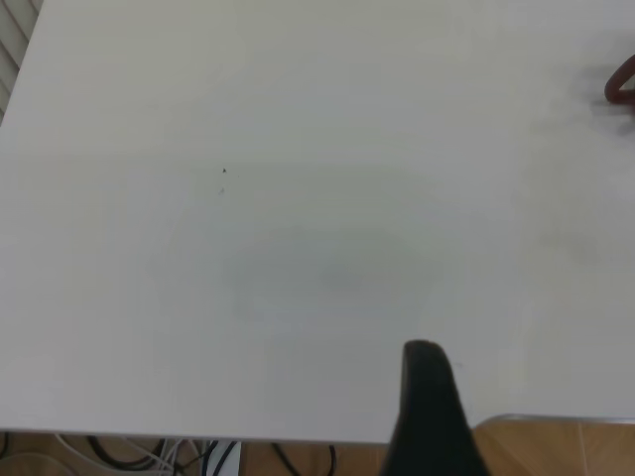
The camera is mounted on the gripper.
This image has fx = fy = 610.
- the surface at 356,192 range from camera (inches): 22
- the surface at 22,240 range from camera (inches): 21
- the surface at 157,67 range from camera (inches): 25
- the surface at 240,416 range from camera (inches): 18
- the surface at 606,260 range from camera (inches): 20
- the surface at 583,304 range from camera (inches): 20
